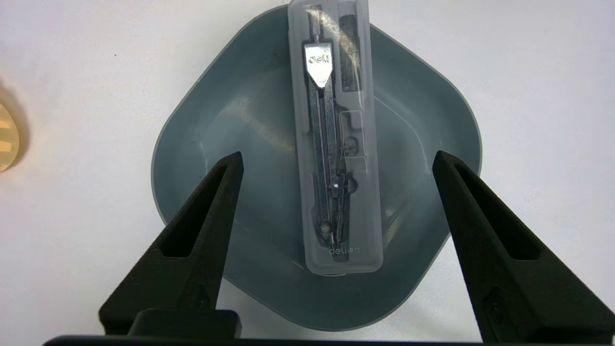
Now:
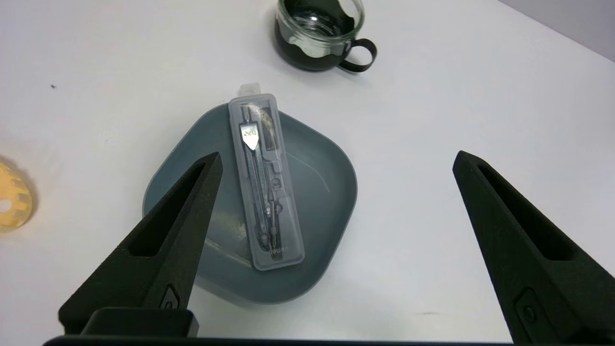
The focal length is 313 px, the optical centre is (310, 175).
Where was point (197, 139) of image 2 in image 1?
[238, 62]
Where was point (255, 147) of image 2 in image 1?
[325, 83]
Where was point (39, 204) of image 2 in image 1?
[32, 138]
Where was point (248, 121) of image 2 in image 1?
[317, 38]
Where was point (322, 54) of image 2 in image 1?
out of view
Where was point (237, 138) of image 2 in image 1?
[298, 66]
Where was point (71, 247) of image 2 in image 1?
[70, 203]
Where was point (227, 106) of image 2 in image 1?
[285, 11]
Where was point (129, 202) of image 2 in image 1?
[144, 148]
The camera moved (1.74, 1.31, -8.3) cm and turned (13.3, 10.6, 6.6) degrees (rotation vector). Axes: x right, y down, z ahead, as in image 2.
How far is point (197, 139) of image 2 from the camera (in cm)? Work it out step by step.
Same point in image 1: (238, 62)
Lens distortion: small
With the camera's turn undone = (238, 62) rotated by (-13.3, -10.6, -6.6) degrees = (170, 147)
Disparity in x = 170 - 197 = -27 px
Pixels from centre = 170 - 310 = -140 px
Depth = (focal length * move right - pixels from centre * move ahead) / disparity = (313 * 1.74 - (-140) * (-8.3)) / (-27) = (544.62 - 1162) / (-27) = -617.38 / (-27) = 22.9 cm
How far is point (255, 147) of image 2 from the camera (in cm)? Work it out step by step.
Same point in image 1: (325, 83)
Lens distortion: small
With the camera's turn undone = (325, 83) rotated by (-13.3, -10.6, -6.6) degrees = (261, 160)
Disparity in y = 160 - 147 = 13 px
Pixels from centre = 160 - 175 = -15 px
Depth = (focal length * move down - pixels from centre * move ahead) / disparity = (313 * 1.31 - (-15) * (-8.3)) / 13 = (410.03 - 124.5) / 13 = 285.53 / 13 = 22.0 cm
